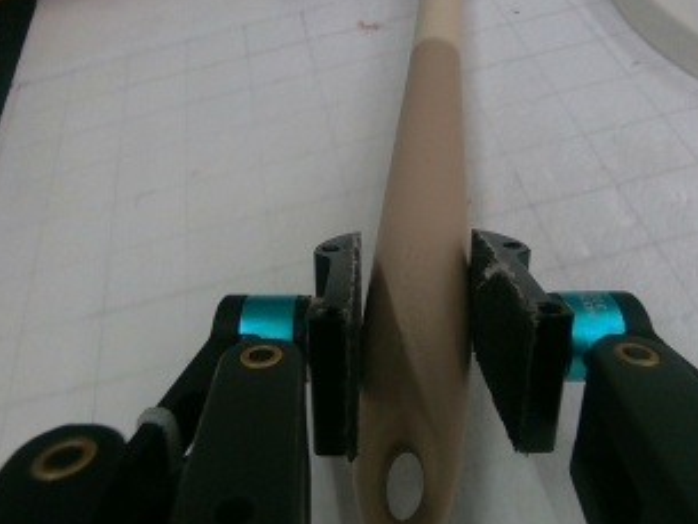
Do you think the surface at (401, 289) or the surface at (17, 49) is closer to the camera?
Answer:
The surface at (401, 289)
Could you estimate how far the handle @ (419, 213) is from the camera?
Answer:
10.1 centimetres
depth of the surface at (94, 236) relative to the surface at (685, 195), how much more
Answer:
2.7 centimetres
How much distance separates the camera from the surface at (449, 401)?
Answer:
8.4 centimetres
